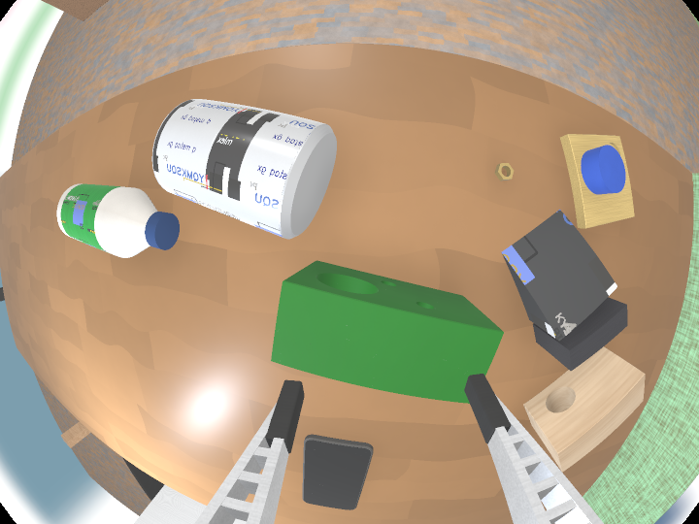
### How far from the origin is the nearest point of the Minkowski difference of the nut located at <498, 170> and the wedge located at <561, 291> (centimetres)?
4.5 centimeters

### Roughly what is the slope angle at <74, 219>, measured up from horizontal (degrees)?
6°

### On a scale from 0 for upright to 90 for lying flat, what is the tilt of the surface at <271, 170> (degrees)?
87°

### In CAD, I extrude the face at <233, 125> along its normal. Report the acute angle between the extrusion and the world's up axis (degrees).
25°

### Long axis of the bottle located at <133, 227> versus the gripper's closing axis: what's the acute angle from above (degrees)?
12°

